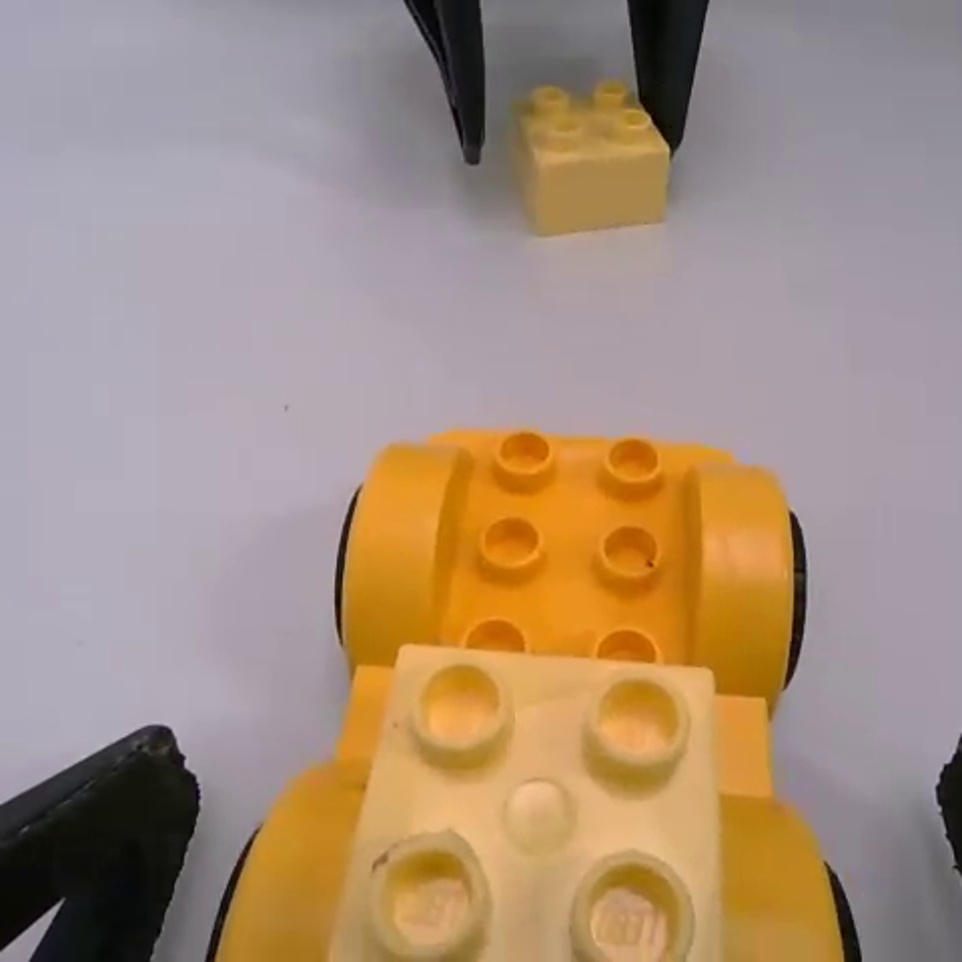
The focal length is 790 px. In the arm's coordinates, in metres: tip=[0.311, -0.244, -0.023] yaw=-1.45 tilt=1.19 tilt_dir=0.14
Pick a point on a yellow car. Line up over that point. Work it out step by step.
Yellow car: at (572, 544)
Spot straight below the gripper: (562, 772)
Error right in the picture ≈ 0.003 m
Error up in the picture ≈ 0.029 m
Picture right, in the arm's axes = (cos(yaw), sin(yaw)) = (cos(-1.45), sin(-1.45)) = (0.121, -0.993)
Picture up, in the arm's axes = (-sin(yaw), cos(yaw)) = (0.993, 0.121)
Move = error right · picture right + error up · picture up = 0.003 · (0.121, -0.993) + 0.029 · (0.993, 0.121) = (0.029, 0.001) m
Target = tip + move = (0.311, -0.244) + (0.029, 0.001) = (0.340, -0.243) m
Length of the move = √(0.029² + 0.001²) = 0.029 m
Lined up before moving (within 0.02 m)? 0.029 ≥ 0.02, so no
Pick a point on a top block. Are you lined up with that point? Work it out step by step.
Top block: at (538, 792)
Spot straight below the gripper: (562, 772)
Error right in the picture ≈ 0.000 m
Error up in the picture ≈ -0.012 m
Picture right, in the arm's axes = (cos(yaw), sin(yaw)) = (cos(-1.45), sin(-1.45)) = (0.121, -0.993)
Picture up, in the arm's axes = (-sin(yaw), cos(yaw)) = (0.993, 0.121)
Move = error right · picture right + error up · picture up = 0.000 · (0.121, -0.993) + (-0.012) · (0.993, 0.121) = (-0.012, -0.001) m
Target = tip + move = (0.311, -0.244) + (-0.012, -0.001) = (0.299, -0.245) m
Length of the move = √((-0.012)² + (-0.001)²) = 0.012 m
Lined up (within 0.02 m)? 0.012 < 0.02, so yes
